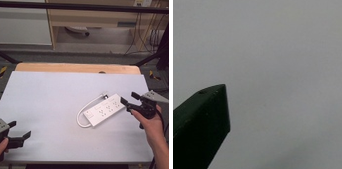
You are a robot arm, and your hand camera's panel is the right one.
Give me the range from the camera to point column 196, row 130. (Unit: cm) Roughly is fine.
8cm.
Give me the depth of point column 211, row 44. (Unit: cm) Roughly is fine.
23cm.
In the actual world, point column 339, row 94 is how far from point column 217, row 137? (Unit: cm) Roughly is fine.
12cm.
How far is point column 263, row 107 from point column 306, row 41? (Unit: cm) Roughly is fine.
9cm.
